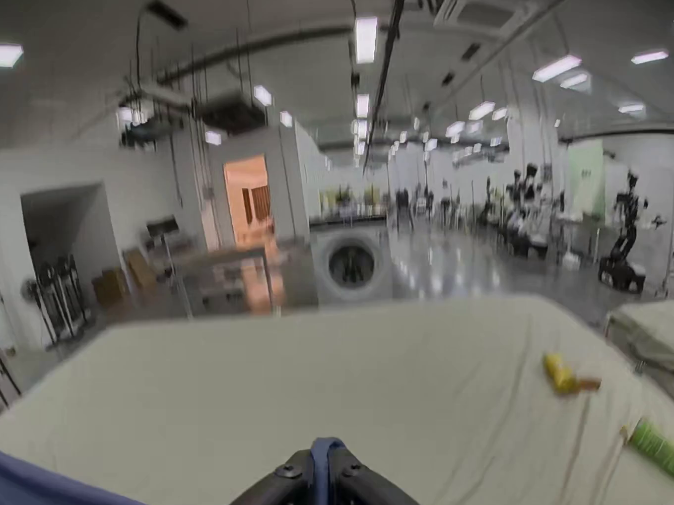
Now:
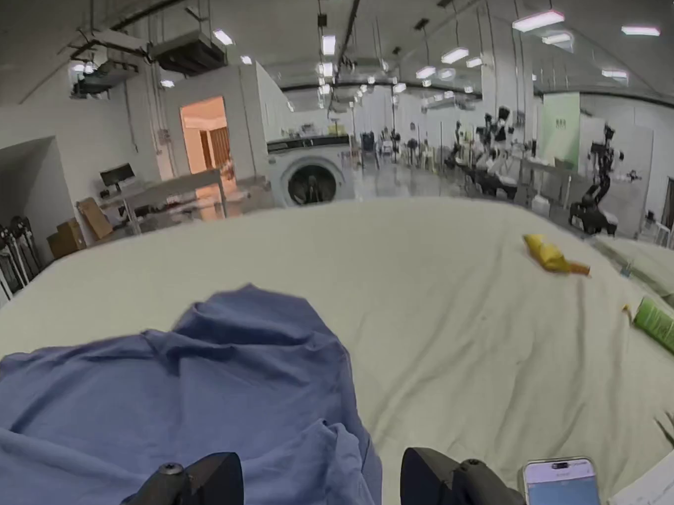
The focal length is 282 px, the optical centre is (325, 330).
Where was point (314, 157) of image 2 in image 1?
[353, 236]
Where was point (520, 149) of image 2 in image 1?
[549, 205]
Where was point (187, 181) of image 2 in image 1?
[231, 255]
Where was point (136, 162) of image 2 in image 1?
[180, 215]
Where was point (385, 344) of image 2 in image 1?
[411, 486]
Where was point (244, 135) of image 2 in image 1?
[284, 196]
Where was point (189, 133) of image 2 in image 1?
[232, 190]
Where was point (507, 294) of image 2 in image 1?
[516, 431]
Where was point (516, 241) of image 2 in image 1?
[535, 359]
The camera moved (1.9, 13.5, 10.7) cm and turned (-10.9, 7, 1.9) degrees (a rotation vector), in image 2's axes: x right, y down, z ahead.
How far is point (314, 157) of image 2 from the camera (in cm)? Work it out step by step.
In image 1: (353, 236)
Lens distortion: too large to triangulate
Depth ≈ 172.1 cm
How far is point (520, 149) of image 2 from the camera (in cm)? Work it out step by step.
In image 1: (549, 205)
Lens distortion: too large to triangulate
Depth ≈ 322.5 cm
